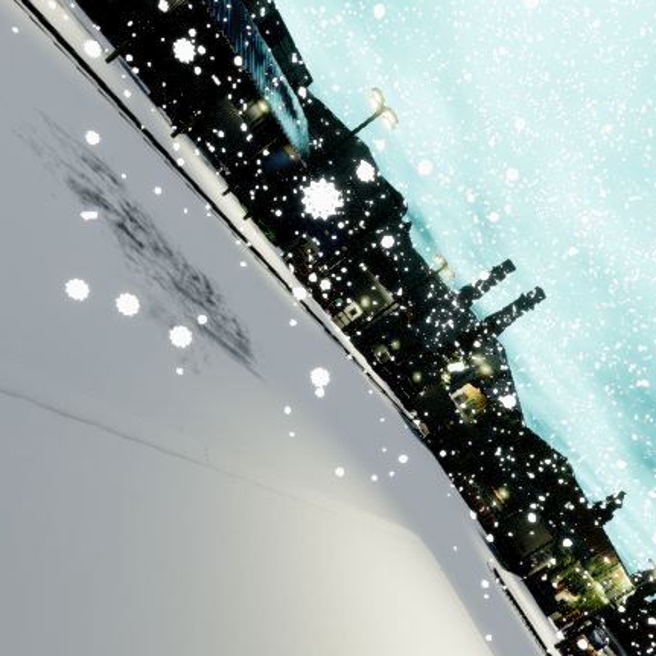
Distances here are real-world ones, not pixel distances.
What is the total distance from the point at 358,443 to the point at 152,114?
17.3 m

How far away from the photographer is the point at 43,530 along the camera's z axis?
3.08 meters

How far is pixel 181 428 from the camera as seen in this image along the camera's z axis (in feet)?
19.8

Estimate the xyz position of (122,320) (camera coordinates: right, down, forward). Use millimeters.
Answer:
(-2852, -91, 6757)

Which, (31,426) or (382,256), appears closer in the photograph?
(31,426)

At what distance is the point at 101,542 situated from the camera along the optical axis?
3.42 metres

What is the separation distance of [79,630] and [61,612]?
16cm

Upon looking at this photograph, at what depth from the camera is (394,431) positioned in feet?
94.9

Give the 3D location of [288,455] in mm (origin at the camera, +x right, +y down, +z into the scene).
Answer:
(-754, 2452, 9158)

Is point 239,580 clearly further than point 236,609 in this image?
Yes

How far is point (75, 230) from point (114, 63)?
20.8 m

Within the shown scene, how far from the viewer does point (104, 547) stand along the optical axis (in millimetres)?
3422

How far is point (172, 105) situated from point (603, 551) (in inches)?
1945

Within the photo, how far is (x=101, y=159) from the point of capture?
11.2 m

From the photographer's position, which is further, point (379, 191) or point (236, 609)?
point (379, 191)

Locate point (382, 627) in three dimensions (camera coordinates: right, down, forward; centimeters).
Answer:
(81, 442, 695)

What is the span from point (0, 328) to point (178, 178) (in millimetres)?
15885

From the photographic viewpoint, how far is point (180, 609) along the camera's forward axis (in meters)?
3.66

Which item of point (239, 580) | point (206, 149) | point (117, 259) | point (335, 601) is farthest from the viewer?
point (206, 149)

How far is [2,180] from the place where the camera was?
6.36m

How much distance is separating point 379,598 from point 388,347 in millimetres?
36981

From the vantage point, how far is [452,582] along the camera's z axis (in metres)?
15.0

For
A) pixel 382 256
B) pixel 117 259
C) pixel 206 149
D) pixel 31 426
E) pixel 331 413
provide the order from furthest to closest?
pixel 382 256 > pixel 206 149 > pixel 331 413 > pixel 117 259 > pixel 31 426
